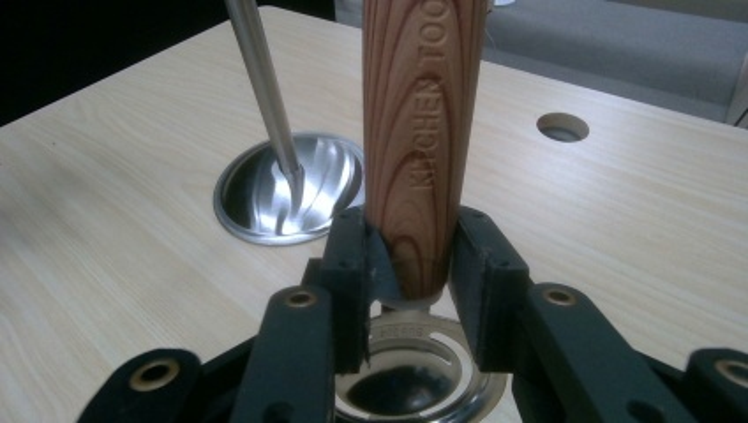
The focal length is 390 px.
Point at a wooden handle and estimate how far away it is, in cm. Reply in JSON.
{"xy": [422, 32], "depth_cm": 7.3}
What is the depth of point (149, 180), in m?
0.375
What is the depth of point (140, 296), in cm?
29.0
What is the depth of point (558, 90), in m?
0.426
